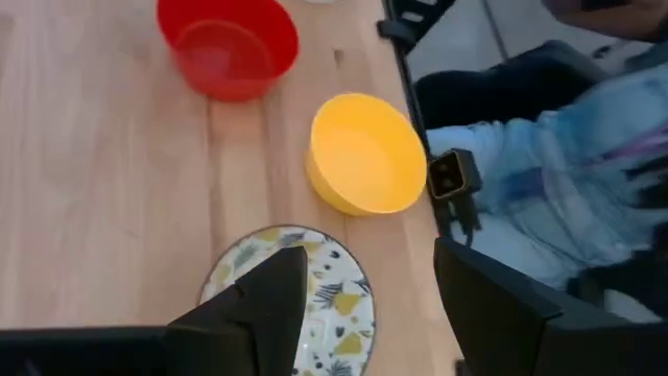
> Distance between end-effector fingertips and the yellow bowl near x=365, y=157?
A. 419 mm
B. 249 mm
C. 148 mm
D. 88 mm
B
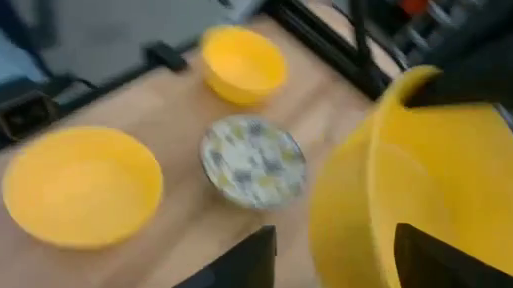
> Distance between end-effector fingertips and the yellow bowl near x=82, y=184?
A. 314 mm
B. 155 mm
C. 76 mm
A
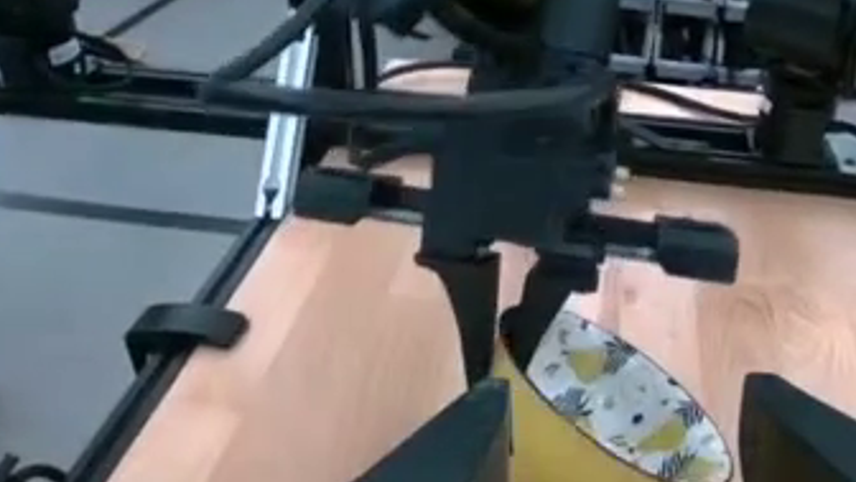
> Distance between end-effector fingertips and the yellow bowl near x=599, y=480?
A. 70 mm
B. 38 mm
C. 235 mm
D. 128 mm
C
